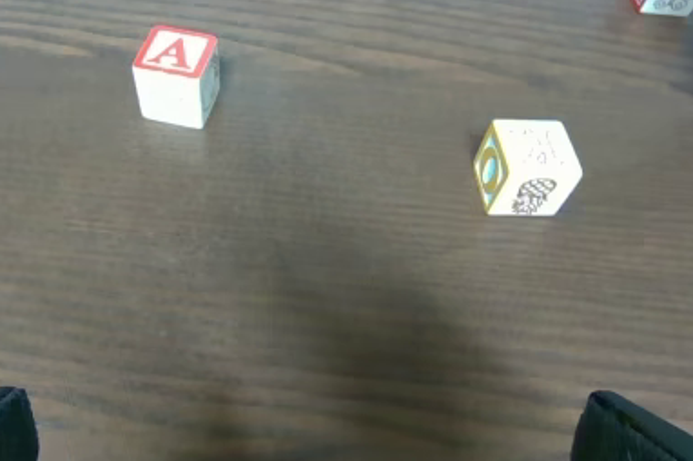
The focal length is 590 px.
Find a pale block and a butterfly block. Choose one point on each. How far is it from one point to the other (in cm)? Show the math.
Pale block: pixel (176, 62), depth ≈ 25.1 cm
Butterfly block: pixel (527, 167), depth ≈ 23.0 cm
Offset in the image plane ≈ 14.9 cm
Depth offset = 25.1 − 23.0 = 2.1 cm
Total distance = √(offset in the image plane² + depth offset²) = √(14.9² + 2.1²) = 15.0 cm
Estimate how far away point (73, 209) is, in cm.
24.1
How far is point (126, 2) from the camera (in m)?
0.321
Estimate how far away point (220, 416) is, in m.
0.197
